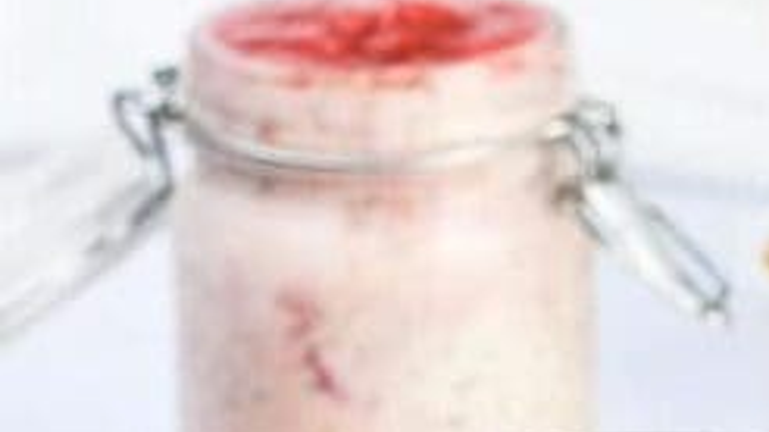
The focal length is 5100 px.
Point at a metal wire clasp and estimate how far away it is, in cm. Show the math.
Location: (633, 214)
Opposite edges: (557, 117), (714, 317)
Span in the image = √((714 − 557)² + (317 − 117)²) = 254 px
Physical span ≈ 4.2 cm
Depth = focal length × physical span ÷ span in the image = 5100 × 4.2 ÷ 254 = 84.3 cm
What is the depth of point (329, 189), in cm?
82.7
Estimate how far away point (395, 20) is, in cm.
85.2
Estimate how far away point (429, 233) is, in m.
0.829
